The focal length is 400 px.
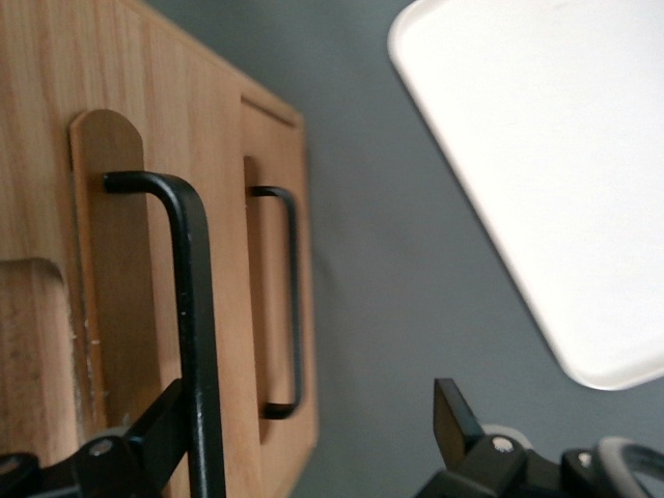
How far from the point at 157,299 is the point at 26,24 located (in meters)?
0.108

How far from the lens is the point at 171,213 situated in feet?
0.429

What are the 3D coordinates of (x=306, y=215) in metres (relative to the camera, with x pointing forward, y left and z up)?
(0.411, 0.031, 0.035)

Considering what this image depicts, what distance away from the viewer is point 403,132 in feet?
1.243

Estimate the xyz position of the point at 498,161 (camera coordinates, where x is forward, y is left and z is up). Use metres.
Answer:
(0.362, -0.147, 0.080)

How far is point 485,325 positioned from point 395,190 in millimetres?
155

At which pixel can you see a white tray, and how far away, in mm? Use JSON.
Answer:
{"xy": [550, 176], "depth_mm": 353}

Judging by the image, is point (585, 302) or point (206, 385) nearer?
point (206, 385)

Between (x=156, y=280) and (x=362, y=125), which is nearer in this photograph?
(x=156, y=280)

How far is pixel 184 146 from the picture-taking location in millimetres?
202

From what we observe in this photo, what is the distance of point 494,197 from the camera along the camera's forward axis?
366 millimetres

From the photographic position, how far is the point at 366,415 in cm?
41.9

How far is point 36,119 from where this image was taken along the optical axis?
129 mm

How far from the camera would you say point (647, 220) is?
1.111ft

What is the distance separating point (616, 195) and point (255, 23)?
0.376 metres

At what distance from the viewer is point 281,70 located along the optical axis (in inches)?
15.73

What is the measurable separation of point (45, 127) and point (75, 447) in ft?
0.357

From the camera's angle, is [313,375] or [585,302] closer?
[585,302]
